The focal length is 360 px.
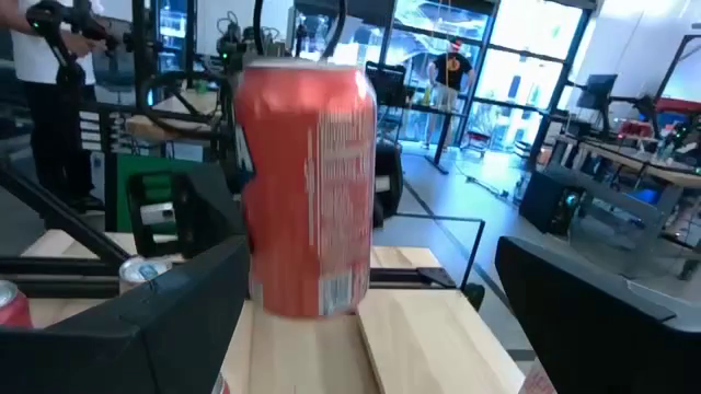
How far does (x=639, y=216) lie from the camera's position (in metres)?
2.636

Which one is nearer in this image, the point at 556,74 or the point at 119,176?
the point at 119,176

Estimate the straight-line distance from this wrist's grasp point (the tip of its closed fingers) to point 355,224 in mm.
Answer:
45

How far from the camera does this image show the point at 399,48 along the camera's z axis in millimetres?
4203

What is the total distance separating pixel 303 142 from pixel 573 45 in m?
5.294

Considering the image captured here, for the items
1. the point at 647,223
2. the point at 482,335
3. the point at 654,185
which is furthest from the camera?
the point at 654,185

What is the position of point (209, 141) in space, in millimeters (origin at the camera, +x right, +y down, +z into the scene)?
(-566, -214, 1457)

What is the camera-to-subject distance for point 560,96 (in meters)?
4.122

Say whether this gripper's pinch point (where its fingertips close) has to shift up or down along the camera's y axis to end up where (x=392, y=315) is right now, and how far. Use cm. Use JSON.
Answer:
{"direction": "down", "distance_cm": 16.1}

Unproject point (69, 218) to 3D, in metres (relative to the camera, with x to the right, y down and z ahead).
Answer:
(-0.382, 0.034, 0.485)

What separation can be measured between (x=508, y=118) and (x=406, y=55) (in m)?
1.581

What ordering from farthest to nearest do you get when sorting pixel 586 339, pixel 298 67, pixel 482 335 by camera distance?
pixel 482 335 > pixel 298 67 > pixel 586 339

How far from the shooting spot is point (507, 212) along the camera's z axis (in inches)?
139.46

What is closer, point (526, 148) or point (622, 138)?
point (622, 138)

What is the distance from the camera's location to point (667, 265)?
285.3 cm

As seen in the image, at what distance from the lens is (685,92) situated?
331.1cm

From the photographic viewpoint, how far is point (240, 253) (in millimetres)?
97

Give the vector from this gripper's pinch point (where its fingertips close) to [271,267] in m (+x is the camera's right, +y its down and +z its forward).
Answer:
(-0.045, 0.014, 0.049)

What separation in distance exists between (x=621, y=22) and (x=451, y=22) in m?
1.759

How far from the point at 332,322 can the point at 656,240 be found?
3.135 metres

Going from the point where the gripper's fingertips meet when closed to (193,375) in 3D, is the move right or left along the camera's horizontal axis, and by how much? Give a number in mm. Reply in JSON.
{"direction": "left", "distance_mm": 43}

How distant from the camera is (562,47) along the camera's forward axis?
4.339 meters

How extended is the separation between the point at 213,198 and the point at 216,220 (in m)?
0.012

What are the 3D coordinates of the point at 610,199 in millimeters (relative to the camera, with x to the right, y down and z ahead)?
(2107, 47, 2831)

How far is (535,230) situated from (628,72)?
2.052m

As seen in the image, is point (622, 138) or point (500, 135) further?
point (500, 135)

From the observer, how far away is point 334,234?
0.152 meters
